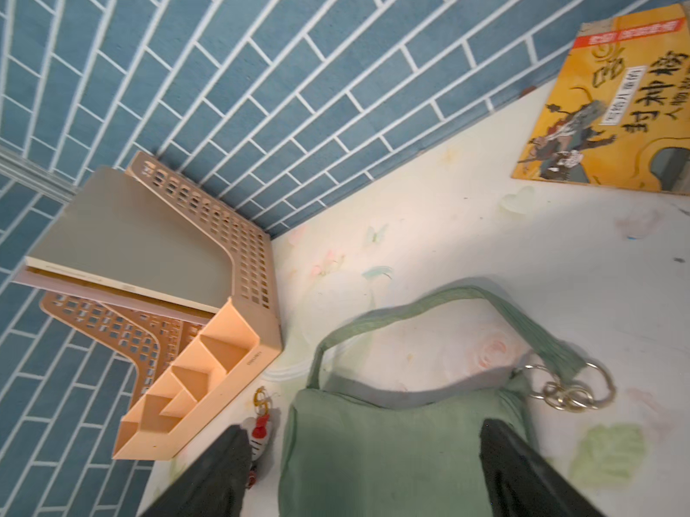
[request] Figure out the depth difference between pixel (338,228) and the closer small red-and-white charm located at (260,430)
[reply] 0.136 m
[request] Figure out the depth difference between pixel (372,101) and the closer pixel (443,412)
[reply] 0.197 m
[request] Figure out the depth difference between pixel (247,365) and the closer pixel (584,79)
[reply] 0.149 m
